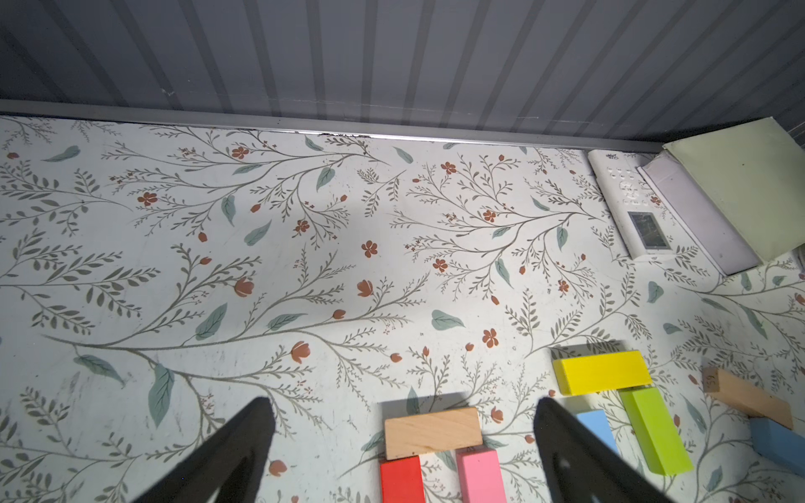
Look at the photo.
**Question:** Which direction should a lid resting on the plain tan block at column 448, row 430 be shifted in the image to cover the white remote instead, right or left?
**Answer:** right

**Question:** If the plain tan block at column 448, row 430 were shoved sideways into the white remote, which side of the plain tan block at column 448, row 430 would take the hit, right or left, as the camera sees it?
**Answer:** right

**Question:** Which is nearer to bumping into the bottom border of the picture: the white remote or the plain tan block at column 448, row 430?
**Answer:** the plain tan block

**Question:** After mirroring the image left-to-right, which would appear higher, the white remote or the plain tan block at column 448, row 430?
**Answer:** the white remote

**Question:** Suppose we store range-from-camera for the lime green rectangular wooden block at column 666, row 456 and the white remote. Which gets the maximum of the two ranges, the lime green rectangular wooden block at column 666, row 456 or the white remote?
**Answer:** the white remote

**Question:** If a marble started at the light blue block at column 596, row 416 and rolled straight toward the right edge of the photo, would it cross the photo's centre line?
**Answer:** no

